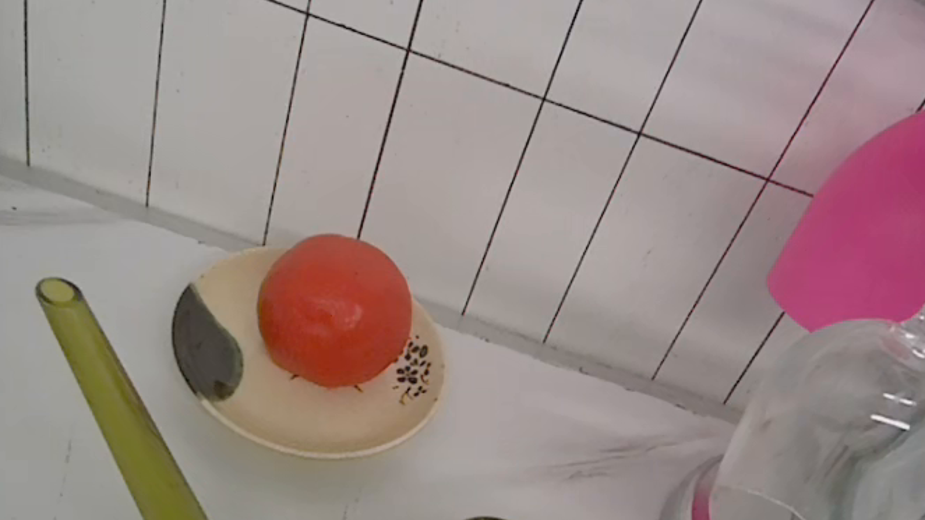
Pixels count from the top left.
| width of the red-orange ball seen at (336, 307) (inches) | 3.3 |
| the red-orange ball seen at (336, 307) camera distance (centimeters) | 49.1 |
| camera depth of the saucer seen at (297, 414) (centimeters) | 49.9 |
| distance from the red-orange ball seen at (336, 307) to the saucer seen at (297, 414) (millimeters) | 58 |
